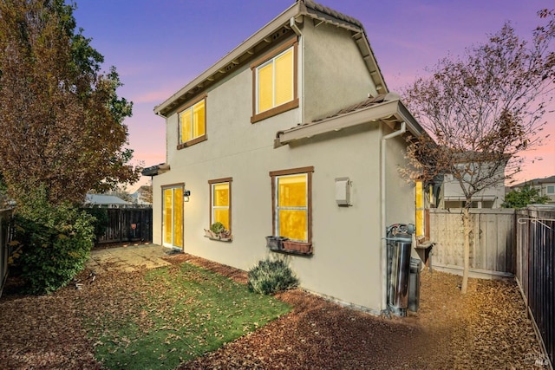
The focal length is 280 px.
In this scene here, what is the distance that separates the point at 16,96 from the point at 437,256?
1209 cm

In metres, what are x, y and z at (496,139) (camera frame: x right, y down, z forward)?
(4.10, -0.84, 5.22)

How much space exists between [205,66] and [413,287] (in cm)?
803

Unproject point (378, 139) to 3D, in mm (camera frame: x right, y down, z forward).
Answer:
(1699, -758, 4688)

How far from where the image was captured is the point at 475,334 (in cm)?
409

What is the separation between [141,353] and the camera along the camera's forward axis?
3.52 m

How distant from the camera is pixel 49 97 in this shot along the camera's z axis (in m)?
8.22

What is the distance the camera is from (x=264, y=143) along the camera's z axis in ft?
22.6

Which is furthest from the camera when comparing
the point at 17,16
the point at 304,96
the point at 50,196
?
the point at 17,16

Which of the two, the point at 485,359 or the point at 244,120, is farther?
the point at 244,120

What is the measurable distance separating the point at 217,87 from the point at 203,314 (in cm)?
660

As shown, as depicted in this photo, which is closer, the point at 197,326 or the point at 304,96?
the point at 197,326

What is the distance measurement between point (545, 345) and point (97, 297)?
7.19m

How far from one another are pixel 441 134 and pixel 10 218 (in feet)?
30.7

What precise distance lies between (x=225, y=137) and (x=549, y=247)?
23.9 ft

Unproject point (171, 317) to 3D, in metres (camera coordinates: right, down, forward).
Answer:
(-1.78, 2.22, 4.66)

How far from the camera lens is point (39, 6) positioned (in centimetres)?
1028

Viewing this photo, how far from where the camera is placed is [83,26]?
13492mm

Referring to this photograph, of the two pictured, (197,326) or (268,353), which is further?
(197,326)

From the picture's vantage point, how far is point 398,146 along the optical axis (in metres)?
5.74

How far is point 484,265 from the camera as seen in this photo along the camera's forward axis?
22.9 ft

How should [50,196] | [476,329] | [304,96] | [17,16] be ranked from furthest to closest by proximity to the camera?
[17,16] → [50,196] → [304,96] → [476,329]

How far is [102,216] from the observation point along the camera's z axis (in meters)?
12.9
